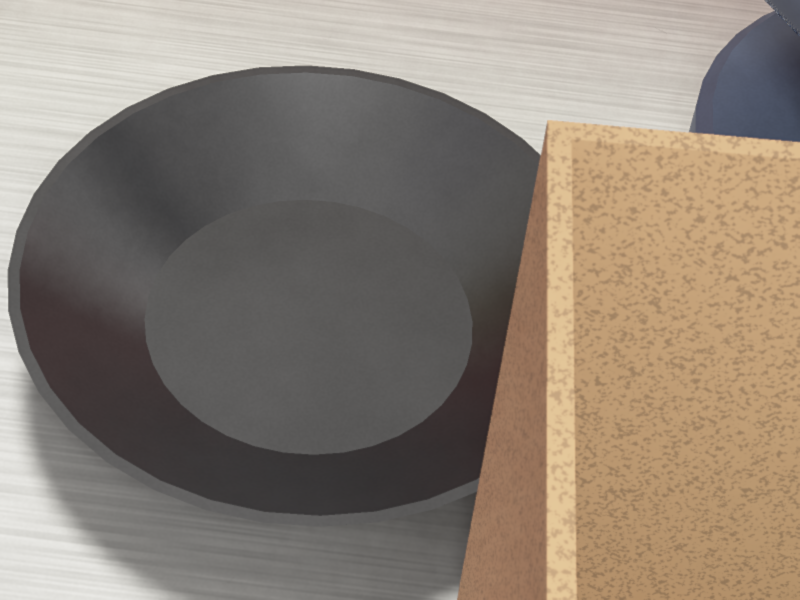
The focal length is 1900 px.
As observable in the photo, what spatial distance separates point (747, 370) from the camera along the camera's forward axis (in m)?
0.37

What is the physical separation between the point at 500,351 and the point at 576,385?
0.414 feet

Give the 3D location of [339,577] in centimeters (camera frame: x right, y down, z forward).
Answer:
(-1.5, 6.7, 46.0)

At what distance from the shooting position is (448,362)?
0.50 metres

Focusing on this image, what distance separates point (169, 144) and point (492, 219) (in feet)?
0.30

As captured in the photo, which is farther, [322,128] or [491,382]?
[322,128]

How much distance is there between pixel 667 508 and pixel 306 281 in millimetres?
146

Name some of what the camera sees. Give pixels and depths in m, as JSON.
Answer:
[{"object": "plate", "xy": [279, 291], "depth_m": 0.510}]

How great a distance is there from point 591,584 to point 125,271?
0.16 m

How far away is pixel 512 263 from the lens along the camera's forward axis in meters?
0.51

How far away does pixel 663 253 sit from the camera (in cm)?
34.1

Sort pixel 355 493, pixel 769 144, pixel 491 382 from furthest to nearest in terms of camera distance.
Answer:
pixel 491 382 > pixel 355 493 > pixel 769 144

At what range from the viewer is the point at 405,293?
1.684ft

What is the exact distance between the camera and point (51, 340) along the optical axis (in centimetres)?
47.5

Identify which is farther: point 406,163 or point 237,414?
point 406,163

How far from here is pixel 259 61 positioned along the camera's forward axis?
1.880 feet

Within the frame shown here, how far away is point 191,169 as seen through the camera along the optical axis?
1.727 feet

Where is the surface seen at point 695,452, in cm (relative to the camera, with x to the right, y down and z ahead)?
(6.0, 3.1, 38.7)
